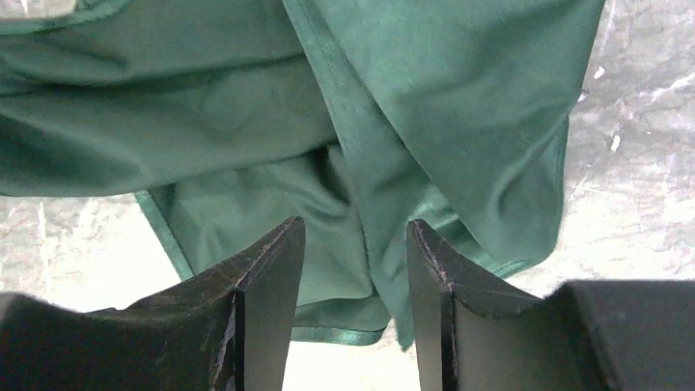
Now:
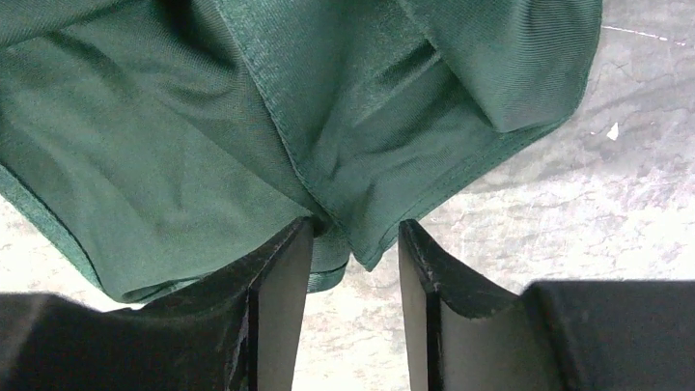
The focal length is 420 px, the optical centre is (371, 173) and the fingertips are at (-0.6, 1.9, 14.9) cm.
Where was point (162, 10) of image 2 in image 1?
[313, 163]
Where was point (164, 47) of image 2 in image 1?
[308, 183]
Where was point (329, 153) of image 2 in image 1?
[393, 261]
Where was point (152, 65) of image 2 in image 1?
[298, 190]
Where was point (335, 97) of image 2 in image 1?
[399, 224]
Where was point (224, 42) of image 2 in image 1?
[346, 186]
